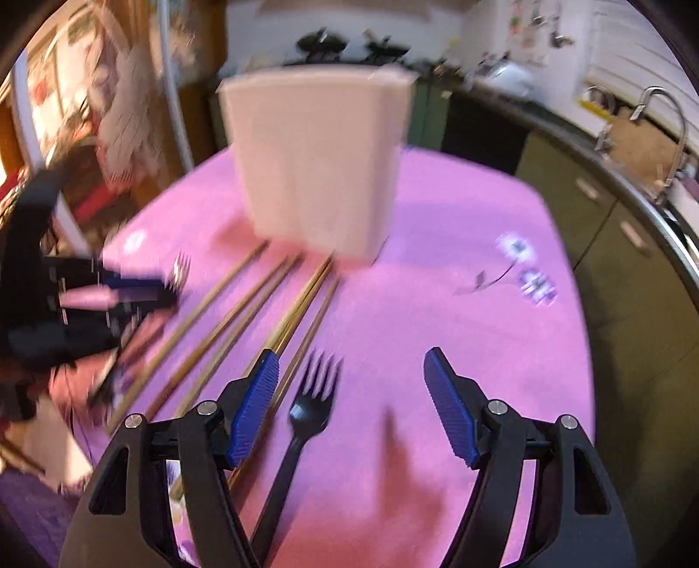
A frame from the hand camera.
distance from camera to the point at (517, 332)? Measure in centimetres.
19.7 centimeters
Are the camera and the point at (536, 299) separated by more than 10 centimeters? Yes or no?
yes
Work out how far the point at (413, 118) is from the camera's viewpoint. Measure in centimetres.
136.8 centimeters
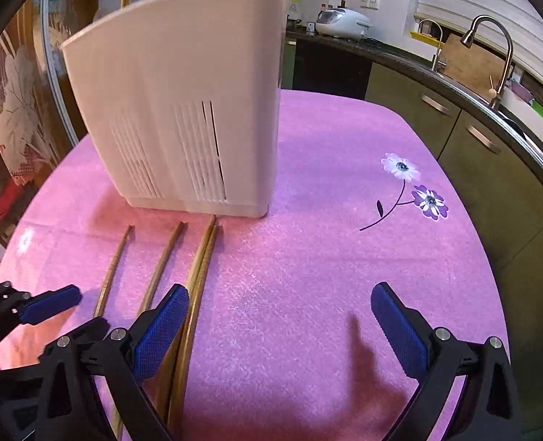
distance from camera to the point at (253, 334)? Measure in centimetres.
12.0 centimeters
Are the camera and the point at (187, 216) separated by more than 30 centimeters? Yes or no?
no
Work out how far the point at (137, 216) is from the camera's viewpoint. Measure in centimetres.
17.3 centimeters
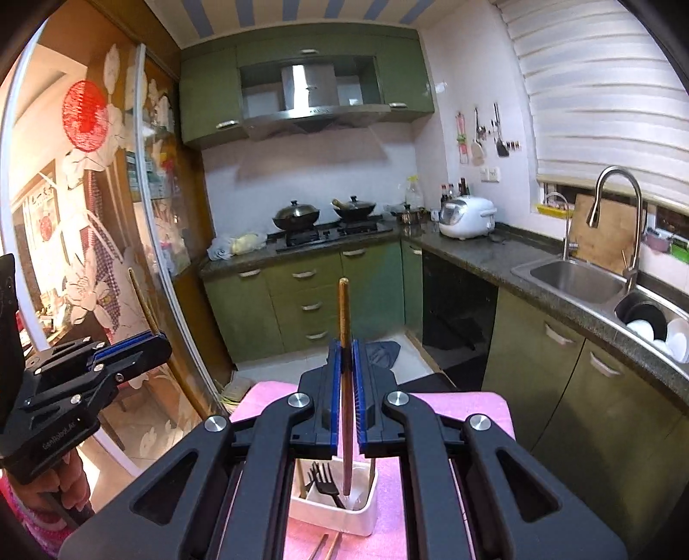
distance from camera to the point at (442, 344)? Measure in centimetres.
136.6 centimeters
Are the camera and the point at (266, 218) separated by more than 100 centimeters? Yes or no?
yes
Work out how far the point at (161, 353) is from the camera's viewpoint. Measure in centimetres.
12.5 centimeters
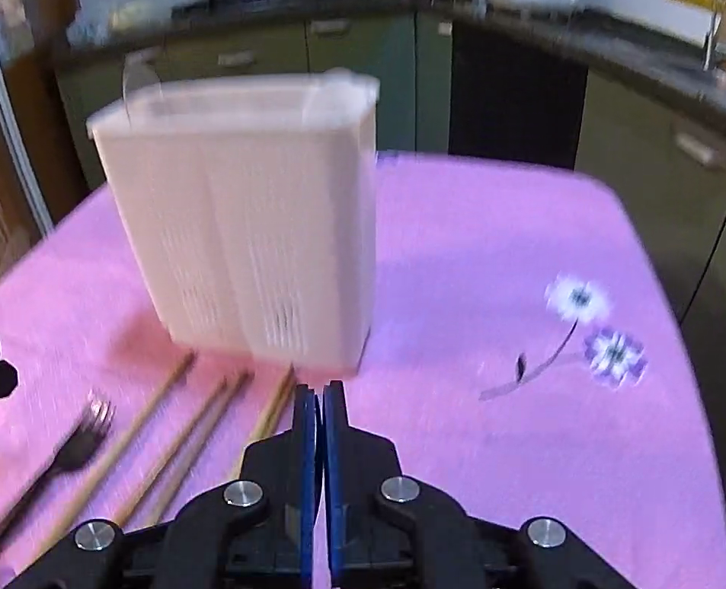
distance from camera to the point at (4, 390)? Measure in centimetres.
16.2 centimeters
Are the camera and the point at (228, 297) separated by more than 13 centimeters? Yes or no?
yes
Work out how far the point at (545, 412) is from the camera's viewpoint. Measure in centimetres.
25.4 centimeters
